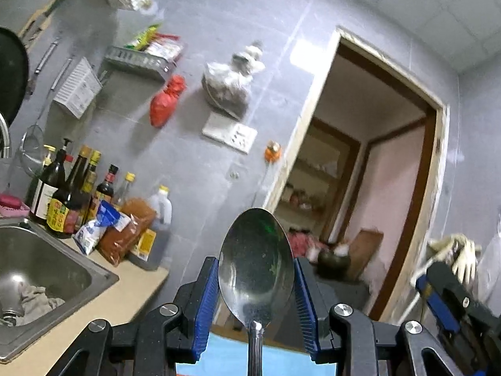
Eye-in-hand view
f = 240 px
Q1. Is the brown jug closer to the image's left edge than to its right edge?
1) no 2) yes
A1. 2)

Q2. To push the blue-white packet at [100, 226] away from the wall socket, should I put my hand on the right or left side of the blue-white packet at [100, 226], as seen from the camera?
1) left 2) right
A2. 2)

Q3. A puck slides from the brown jug horizontally toward the left border of the image. Will it go over the image's central vertical line?
1) no 2) yes
A3. 1)

Q4. Turn the image a quarter turn anticlockwise: which of the wall socket or the brown jug is then nearer the right-hand edge?
1) the wall socket 2) the brown jug
A4. 2)

